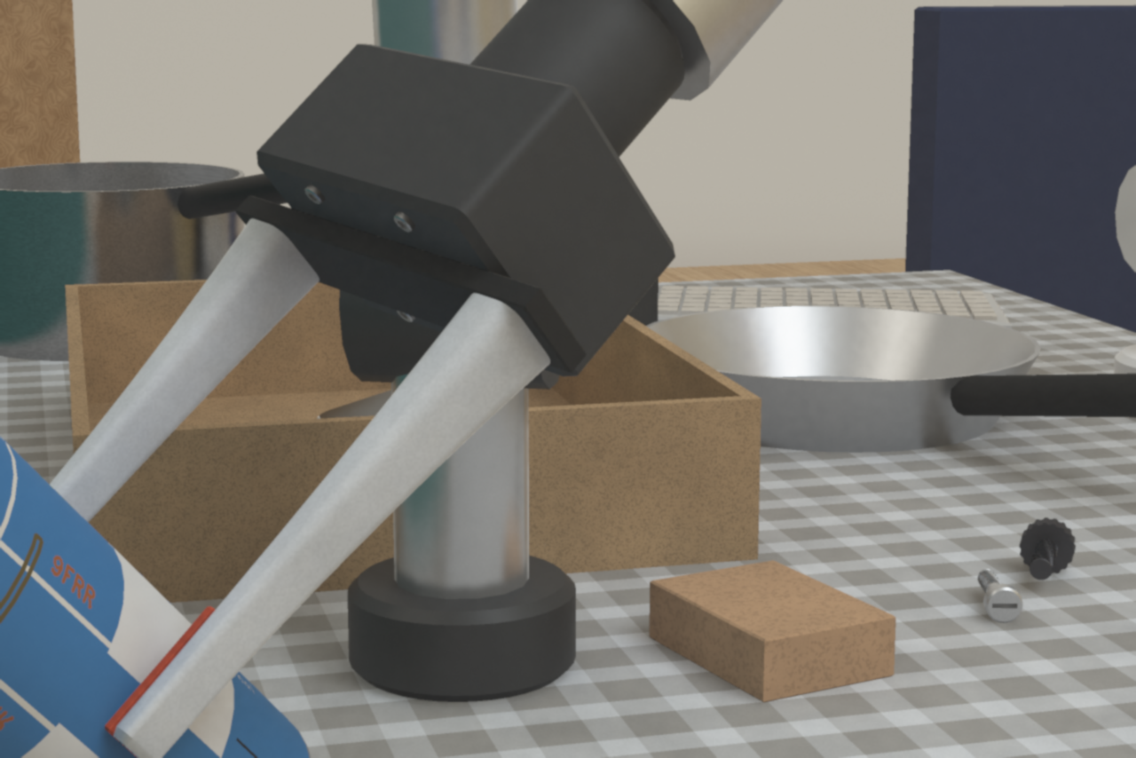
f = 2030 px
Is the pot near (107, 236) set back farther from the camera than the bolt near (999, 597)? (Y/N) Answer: Y
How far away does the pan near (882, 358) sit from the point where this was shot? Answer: Around 130.2 cm
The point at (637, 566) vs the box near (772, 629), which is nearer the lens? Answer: The box near (772, 629)
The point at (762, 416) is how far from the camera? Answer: Around 112.2 cm
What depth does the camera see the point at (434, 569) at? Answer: Around 75.6 cm
